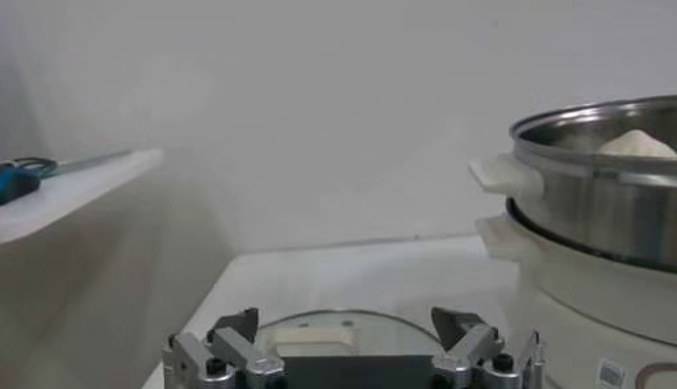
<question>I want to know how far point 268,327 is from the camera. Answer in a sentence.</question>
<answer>Point 268,327 lies at roughly 53.5cm from the camera.</answer>
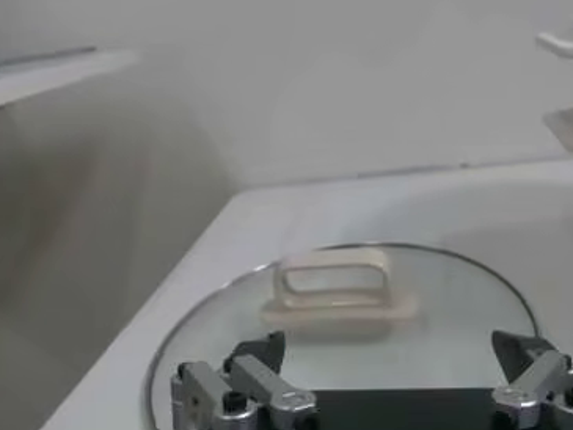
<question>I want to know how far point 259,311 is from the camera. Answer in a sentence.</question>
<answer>Point 259,311 lies at roughly 44.4cm from the camera.</answer>
